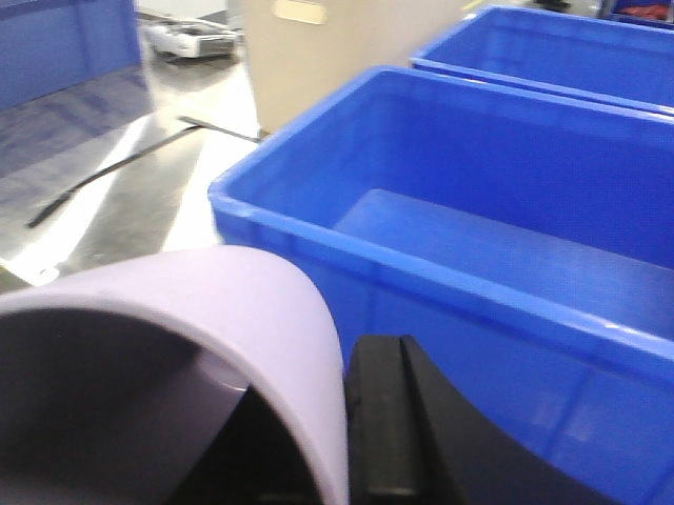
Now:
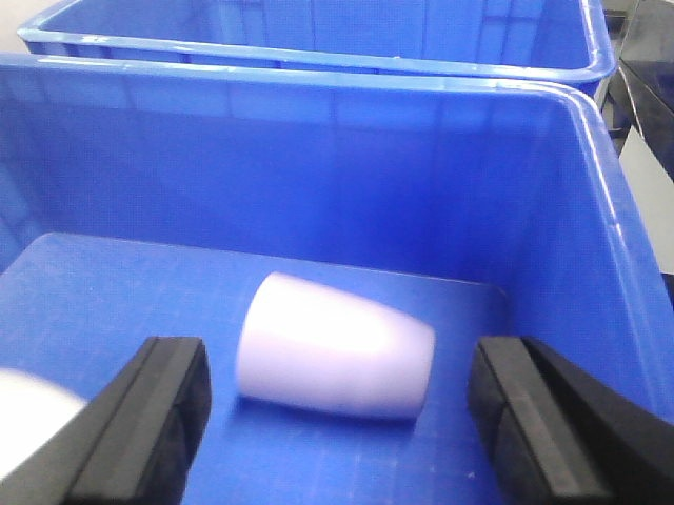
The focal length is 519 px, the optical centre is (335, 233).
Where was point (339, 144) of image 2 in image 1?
[629, 158]
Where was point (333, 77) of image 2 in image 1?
[640, 114]
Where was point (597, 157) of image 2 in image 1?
out of view
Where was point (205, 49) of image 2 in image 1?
[539, 86]
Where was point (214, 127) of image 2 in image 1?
[540, 134]
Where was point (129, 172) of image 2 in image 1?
[461, 155]
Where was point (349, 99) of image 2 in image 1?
[649, 129]
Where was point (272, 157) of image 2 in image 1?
[574, 160]
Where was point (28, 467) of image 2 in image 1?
on the gripper
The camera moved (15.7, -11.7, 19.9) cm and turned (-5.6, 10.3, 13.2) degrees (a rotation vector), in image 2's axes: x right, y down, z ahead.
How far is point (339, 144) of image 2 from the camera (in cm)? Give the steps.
Match in image 1: (629, 158)
Lens distortion: small
Without the rotation = (629, 158) rotated by (5.6, -10.3, -13.2) degrees = (494, 61)
Parallax in x = 494 - 339 = 155 px
Pixels from centre = 494 - 335 = 159 px
Depth = (focal length · move right - pixels from centre · move ahead) / parallax = (519 · 15.7 - 159 · 19.9) / 155 = (8148.3 - 3164.1) / 155 = 4984.2 / 155 = 32.2 cm
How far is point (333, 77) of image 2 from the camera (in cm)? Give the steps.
Match in image 1: (640, 114)
Lens distortion: small
Without the rotation = (640, 114) rotated by (5.6, -10.3, -13.2) degrees = (496, 17)
Parallax in x = 496 - 333 = 163 px
Pixels from centre = 496 - 335 = 161 px
Depth = (focal length · move right - pixels from centre · move ahead) / parallax = (519 · 15.7 - 161 · 19.9) / 163 = (8148.3 - 3203.9) / 163 = 4944.4 / 163 = 30.3 cm
